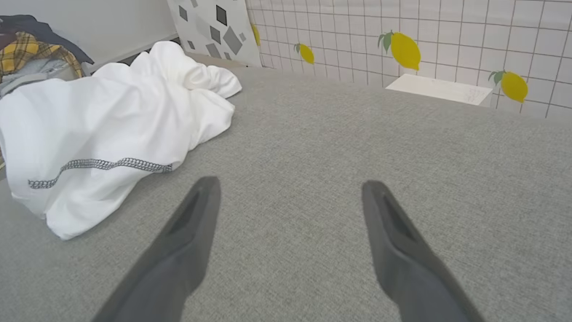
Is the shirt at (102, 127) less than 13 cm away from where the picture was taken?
No

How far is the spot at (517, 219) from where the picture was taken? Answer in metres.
0.211 m

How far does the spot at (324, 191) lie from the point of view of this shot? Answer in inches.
10.1 in

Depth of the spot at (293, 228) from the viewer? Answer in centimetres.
23.2 cm

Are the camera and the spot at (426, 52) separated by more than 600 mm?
Yes

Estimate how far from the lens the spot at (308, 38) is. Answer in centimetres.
105.5 cm

